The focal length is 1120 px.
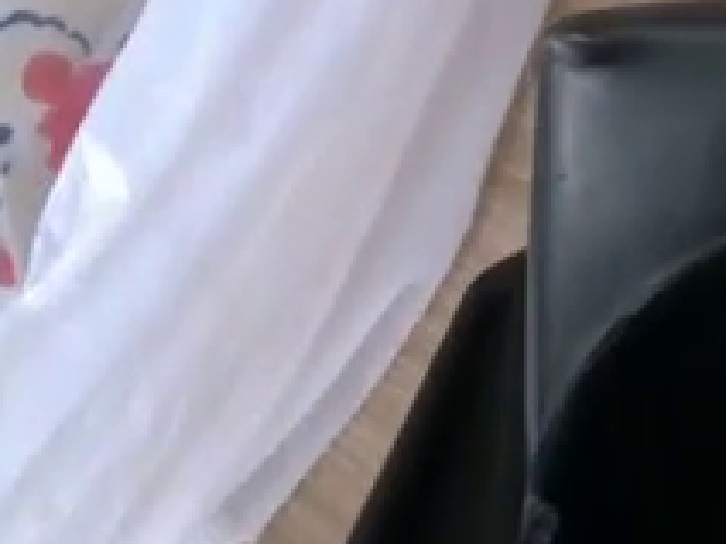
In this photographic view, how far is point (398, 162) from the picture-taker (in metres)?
0.252

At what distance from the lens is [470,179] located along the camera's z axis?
0.265m

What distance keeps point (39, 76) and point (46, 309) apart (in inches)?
4.97

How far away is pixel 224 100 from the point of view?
0.746ft

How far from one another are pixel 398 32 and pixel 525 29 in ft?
0.123

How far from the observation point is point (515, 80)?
0.262 m

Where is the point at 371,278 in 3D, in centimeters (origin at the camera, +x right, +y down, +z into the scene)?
(0.3, 0.2, 26.8)

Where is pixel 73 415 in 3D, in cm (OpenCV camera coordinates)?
(-5.9, 3.1, 25.7)

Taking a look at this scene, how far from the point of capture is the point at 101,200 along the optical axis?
238mm

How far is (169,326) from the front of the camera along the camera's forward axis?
0.828 ft

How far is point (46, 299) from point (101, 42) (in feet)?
0.433

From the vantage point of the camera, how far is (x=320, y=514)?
11.92 inches

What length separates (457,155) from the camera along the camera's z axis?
0.851ft

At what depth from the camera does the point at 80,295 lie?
24.4 cm

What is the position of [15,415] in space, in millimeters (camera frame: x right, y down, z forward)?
(-70, 31, 255)

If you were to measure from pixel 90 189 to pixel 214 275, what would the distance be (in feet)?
0.095
